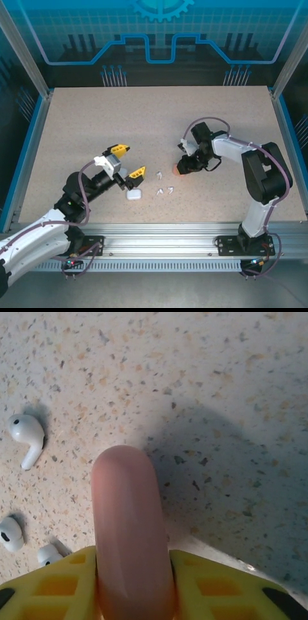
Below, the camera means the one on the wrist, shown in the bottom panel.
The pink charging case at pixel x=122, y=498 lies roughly 0.03 m from the fingertips.
